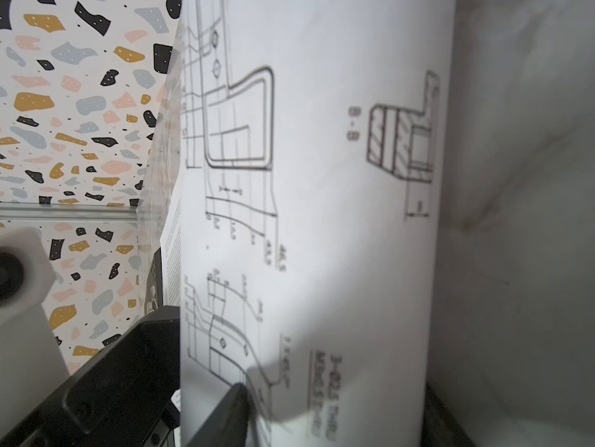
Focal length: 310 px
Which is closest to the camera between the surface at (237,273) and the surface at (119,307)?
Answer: The surface at (237,273), I think.
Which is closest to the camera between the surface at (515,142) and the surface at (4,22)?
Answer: The surface at (515,142), I think.
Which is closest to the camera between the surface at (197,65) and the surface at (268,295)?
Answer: The surface at (268,295), I think.
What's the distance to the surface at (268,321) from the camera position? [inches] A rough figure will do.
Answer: The surface at (268,321) sits about 3 inches away.
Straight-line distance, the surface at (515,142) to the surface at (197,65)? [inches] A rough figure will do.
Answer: That's roughly 4 inches.
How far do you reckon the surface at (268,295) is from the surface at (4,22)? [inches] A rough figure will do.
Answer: Just about 24 inches.
